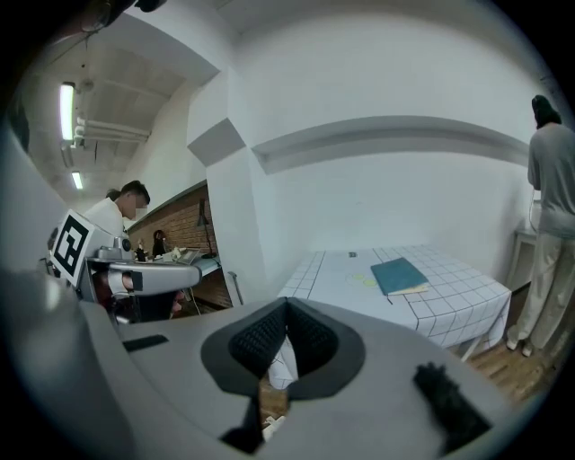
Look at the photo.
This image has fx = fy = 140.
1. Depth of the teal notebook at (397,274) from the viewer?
approximately 41.2 cm
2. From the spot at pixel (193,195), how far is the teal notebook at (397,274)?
approximately 154.0 cm
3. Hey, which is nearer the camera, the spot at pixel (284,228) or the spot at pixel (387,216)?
the spot at pixel (387,216)
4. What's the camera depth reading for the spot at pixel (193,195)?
approximately 109.5 cm
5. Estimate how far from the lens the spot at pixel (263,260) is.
approximately 78.6 cm
